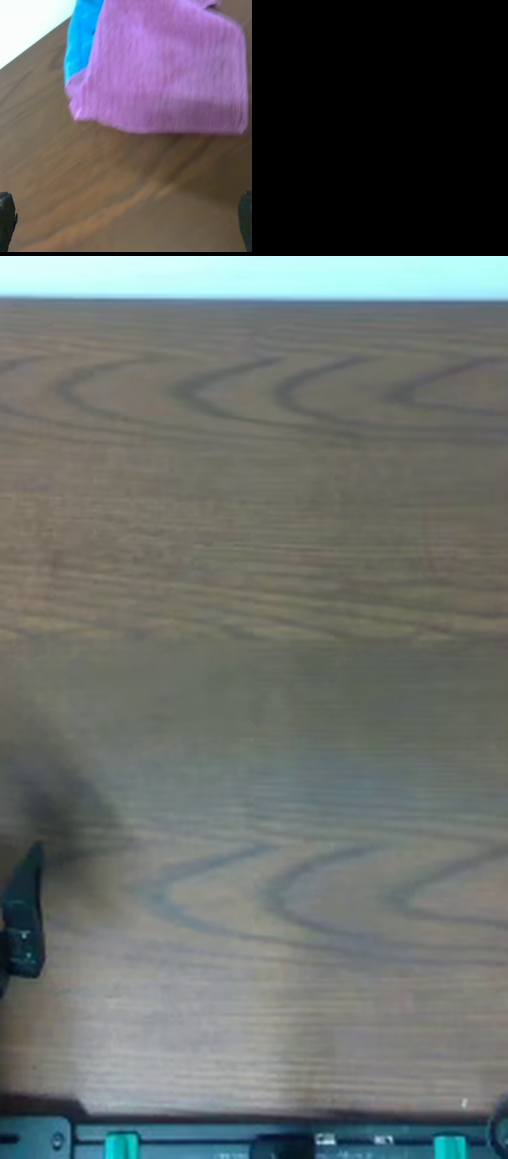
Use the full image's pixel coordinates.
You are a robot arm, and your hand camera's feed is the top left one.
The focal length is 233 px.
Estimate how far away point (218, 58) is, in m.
0.231
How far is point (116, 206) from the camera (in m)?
0.223
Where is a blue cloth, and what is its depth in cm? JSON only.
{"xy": [81, 41], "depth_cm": 30.6}
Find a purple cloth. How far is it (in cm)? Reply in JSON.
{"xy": [165, 72], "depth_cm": 24.4}
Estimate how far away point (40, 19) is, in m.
0.396
